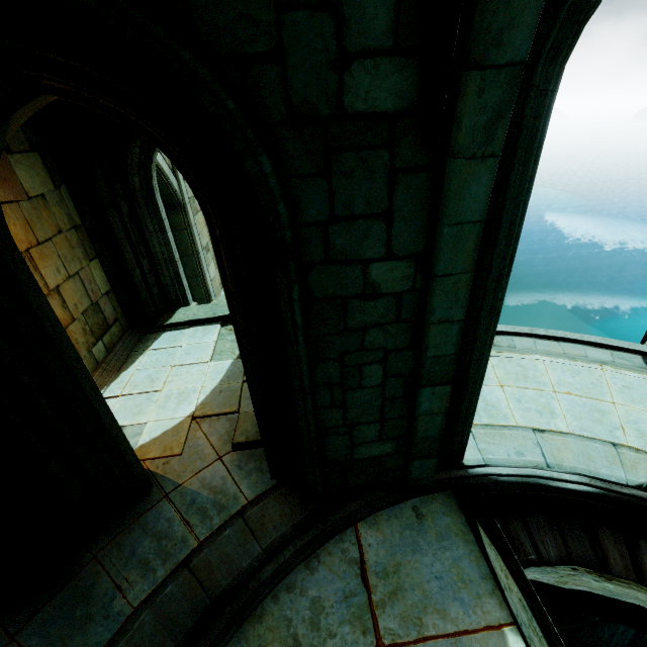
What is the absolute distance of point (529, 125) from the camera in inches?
95.2

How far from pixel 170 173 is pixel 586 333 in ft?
156

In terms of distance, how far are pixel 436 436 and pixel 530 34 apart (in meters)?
3.54

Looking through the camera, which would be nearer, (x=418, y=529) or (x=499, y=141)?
(x=499, y=141)

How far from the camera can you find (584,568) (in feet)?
12.7

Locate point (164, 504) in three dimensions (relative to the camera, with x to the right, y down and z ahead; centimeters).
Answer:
(-218, 248, 442)

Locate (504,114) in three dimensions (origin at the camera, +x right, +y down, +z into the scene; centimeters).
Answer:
(116, -133, 206)

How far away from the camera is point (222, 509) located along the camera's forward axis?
4320 mm

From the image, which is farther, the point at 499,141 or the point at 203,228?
the point at 203,228

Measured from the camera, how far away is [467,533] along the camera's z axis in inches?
155

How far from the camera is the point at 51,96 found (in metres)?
2.28

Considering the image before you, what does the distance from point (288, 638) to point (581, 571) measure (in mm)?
3492

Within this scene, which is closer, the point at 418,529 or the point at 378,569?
the point at 378,569

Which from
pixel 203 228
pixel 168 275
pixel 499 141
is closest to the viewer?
pixel 499 141

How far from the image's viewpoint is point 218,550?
389 cm

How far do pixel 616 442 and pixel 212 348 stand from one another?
7.51 meters

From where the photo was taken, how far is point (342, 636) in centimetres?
322

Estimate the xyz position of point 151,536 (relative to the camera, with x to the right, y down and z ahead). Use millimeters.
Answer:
(-2175, 2685, 4082)

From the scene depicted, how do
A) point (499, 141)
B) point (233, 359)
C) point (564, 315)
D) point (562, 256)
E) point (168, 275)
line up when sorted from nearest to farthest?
point (499, 141), point (233, 359), point (168, 275), point (564, 315), point (562, 256)

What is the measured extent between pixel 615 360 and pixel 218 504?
24.8ft

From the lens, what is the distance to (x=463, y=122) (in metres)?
2.06

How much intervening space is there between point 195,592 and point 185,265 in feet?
35.6

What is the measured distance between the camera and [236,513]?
4.26m
